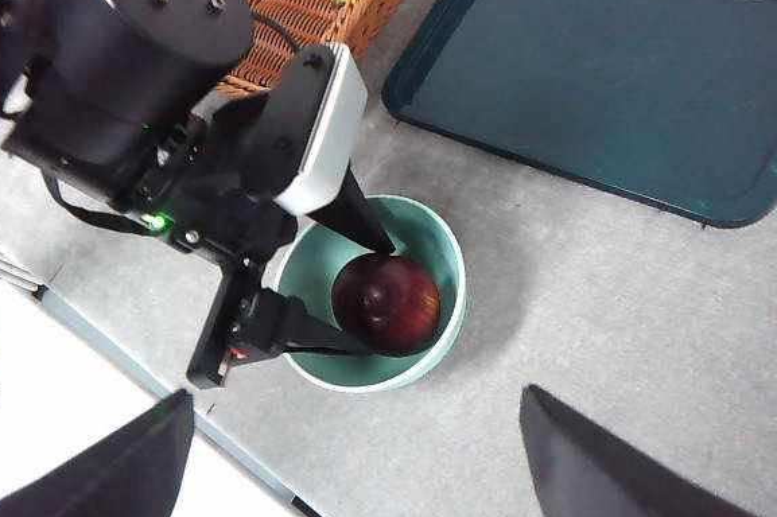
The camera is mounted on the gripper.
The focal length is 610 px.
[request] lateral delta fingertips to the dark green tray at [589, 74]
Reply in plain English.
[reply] The arm's lateral step to align the jaws with the dark green tray at [589, 74] is 152 millimeters to the right.
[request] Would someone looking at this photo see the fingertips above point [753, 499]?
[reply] Yes.
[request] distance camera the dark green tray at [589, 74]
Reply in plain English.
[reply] Relative to the camera, the dark green tray at [589, 74] sits at a depth of 399 millimeters.
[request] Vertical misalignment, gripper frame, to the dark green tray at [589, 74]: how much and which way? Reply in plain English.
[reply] In end-effector coordinates, the vertical delta from the gripper's pointing axis to the dark green tray at [589, 74] is 41 millimeters up.
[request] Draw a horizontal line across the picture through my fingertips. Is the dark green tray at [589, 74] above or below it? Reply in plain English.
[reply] In the picture, the dark green tray at [589, 74] is above the fingertips.
